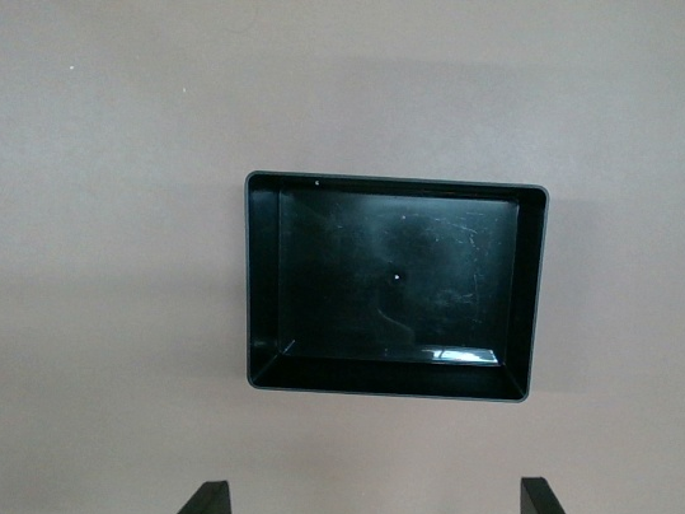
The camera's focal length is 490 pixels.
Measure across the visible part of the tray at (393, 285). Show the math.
Actual size ≈ 33.3 cm
Opposite edges: (248, 279), (536, 293)
Apparent size = √((536 − 248)² + (293 − 279)²) = 288 px
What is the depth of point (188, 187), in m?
0.62
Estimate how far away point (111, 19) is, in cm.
58.5
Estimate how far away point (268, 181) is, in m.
0.55
